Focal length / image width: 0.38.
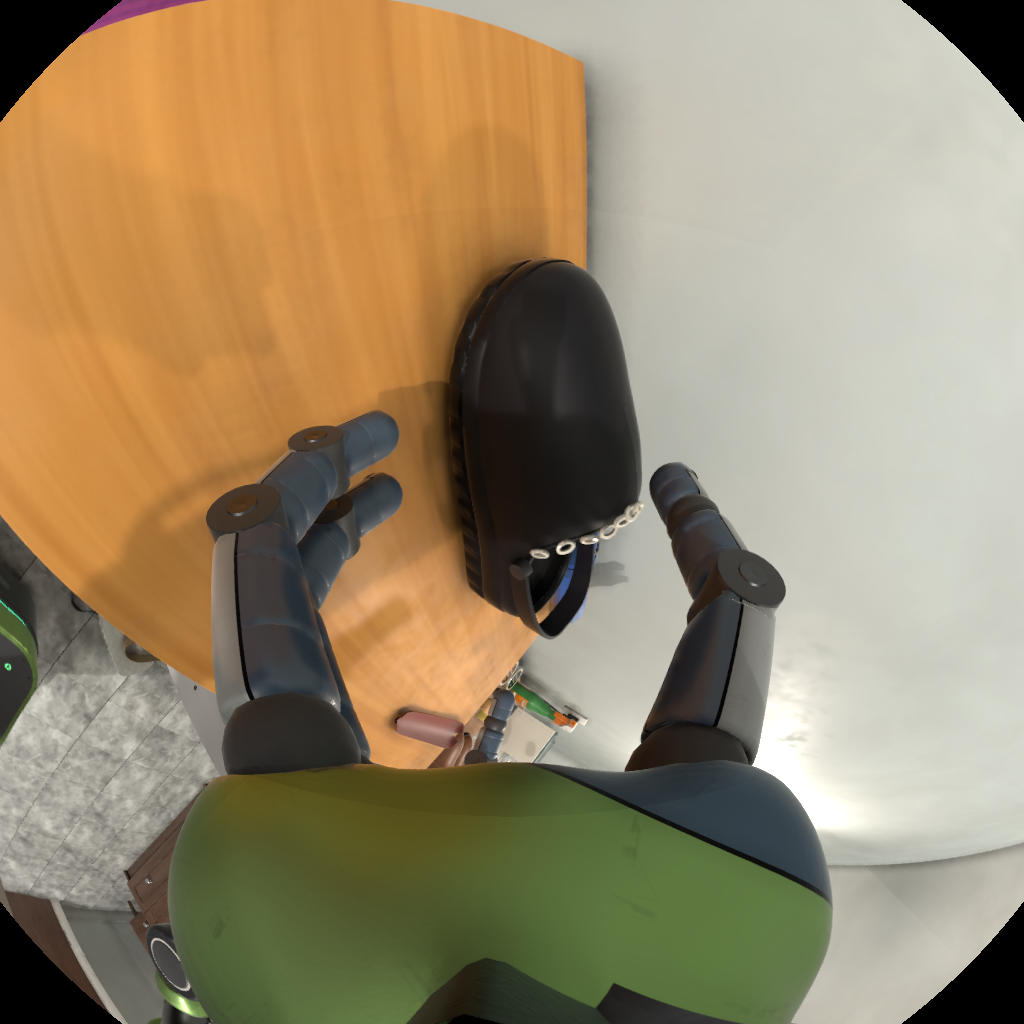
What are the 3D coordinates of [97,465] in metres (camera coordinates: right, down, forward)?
(-0.126, -0.014, 0.068)

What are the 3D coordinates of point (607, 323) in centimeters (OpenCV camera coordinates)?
(4.8, -9.4, 17.5)

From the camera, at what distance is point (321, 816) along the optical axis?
2.5cm

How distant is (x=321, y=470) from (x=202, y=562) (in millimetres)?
82

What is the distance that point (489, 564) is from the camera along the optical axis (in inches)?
10.11

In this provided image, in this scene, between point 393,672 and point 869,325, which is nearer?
point 869,325

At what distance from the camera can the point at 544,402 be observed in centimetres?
16.8

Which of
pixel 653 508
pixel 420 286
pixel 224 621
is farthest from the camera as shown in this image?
pixel 653 508

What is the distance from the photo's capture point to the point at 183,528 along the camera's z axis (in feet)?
0.339

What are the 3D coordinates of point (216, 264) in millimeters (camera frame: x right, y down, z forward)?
(-90, -75, 76)

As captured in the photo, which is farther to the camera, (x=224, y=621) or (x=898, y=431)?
(x=898, y=431)

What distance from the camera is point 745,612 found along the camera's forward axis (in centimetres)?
6.8

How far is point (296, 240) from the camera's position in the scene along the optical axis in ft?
0.306

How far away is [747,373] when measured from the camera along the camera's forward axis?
236 millimetres

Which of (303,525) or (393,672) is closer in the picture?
(303,525)

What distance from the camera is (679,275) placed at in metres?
0.222

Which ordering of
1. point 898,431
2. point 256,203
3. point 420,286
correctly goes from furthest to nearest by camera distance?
point 898,431 → point 420,286 → point 256,203

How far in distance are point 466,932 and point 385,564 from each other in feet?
0.674

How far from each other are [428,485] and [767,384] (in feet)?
0.811

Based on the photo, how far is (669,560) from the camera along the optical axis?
416 mm

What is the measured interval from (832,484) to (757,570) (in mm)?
253

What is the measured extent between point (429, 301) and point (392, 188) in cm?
5.6

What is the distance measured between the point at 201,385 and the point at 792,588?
18.24 inches
